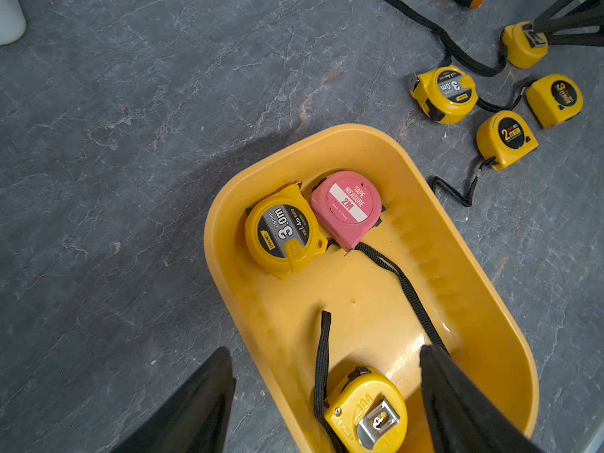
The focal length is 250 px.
Check whether the end effector's approach axis comes within 50 mm of the yellow plastic tape measure at x=283, y=236. Return JSON.
Answer: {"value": true}
Lateral offset direction of the soft black strap at x=479, y=68 relative to the TCP: left or right? Return JSON.
Answer: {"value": "right"}
Is the pink tape measure at x=346, y=205 left or right of the robot hand? Return JSON.
Answer: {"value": "right"}
In the end effector's frame, where vertically is the soft black strap at x=479, y=68 compared with the gripper's line of pointing, in mm? Return JSON. Use signs: + is up.
Answer: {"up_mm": 103}
